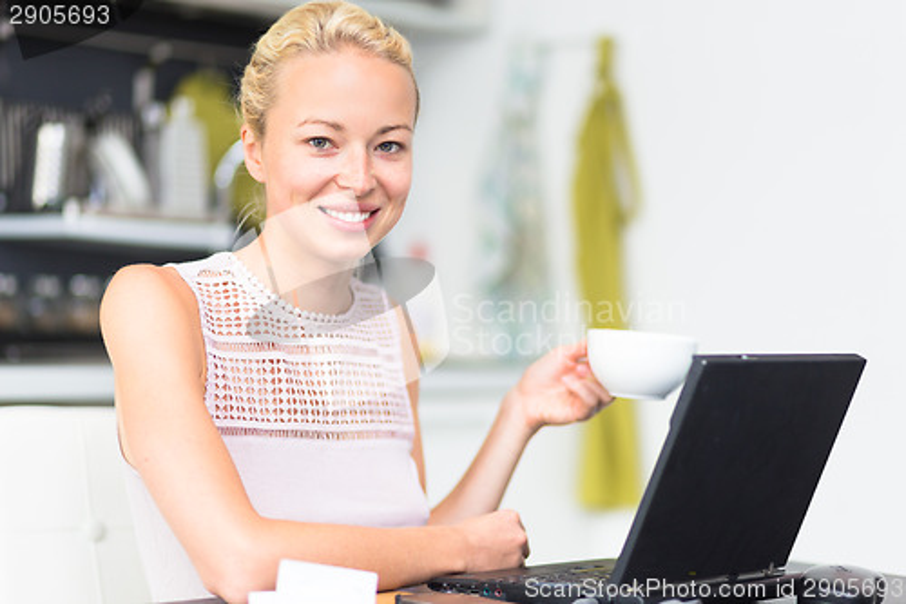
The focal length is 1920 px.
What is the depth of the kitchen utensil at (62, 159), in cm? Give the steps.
Opposite edges: (59, 121), (59, 209)
True size ≈ 12.4 cm
Size in pixels = 209 - 121 = 88 px
Depth = focal length × true size / size in pixels = 1920 × 12.4 / 88 = 270.5 cm
